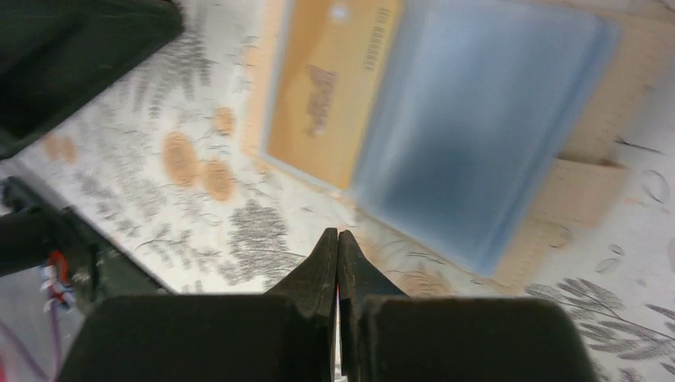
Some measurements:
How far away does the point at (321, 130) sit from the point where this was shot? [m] 0.170 m.
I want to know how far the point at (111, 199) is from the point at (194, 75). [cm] 16.5 cm.
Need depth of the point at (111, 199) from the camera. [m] 0.306 m.
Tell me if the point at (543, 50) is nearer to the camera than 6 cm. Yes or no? No.
